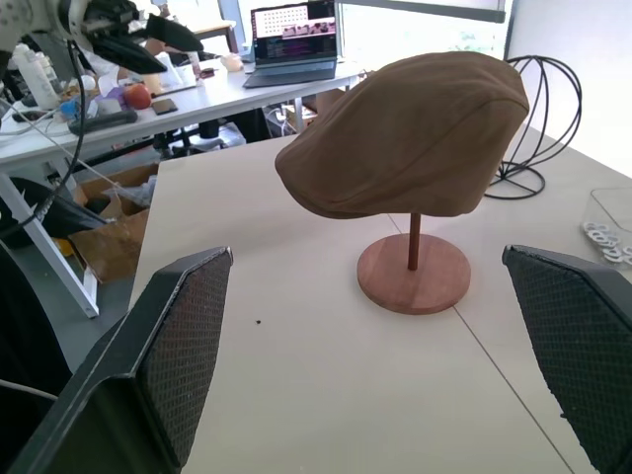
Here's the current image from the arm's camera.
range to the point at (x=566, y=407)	7.9 cm.
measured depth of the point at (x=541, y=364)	8.8 cm.
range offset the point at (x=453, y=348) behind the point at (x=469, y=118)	11.2 cm.
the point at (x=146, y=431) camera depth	6.2 cm.
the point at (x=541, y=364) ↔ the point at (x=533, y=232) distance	55.4 cm.
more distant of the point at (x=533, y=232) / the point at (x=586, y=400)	The point at (x=533, y=232).
